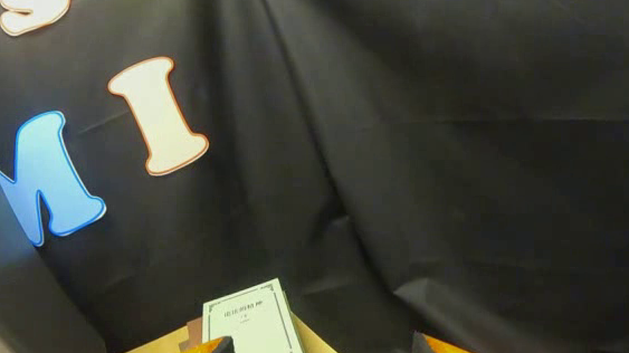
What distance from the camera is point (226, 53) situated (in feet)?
2.85

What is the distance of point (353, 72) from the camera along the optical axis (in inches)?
29.14

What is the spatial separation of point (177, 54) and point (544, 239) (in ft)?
3.15

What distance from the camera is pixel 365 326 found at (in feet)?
3.08

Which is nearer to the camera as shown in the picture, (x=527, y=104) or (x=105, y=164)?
(x=527, y=104)

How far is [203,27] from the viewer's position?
85.3 cm

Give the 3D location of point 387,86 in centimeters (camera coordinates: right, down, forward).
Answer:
(14.7, -21.0, 69.8)

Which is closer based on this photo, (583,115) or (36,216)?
(583,115)

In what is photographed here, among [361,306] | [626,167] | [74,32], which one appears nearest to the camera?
[626,167]

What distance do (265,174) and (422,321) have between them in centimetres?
58.5

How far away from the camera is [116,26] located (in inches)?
28.98

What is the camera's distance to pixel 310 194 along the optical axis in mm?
911

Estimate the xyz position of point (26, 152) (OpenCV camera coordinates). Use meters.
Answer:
(-0.634, -0.072, 0.597)

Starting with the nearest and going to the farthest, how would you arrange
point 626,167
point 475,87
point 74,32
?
point 626,167, point 475,87, point 74,32

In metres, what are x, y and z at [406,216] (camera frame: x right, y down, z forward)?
(0.203, 0.098, 0.766)

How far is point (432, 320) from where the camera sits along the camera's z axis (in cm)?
75.1

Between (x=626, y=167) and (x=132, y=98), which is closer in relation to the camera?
(x=626, y=167)

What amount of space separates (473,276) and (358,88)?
525 mm

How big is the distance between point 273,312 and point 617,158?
0.66 metres

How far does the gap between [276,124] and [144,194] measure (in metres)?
0.38

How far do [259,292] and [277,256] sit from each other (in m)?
0.32

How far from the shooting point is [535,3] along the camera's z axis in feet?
1.46

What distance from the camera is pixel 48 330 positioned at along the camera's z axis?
375 millimetres
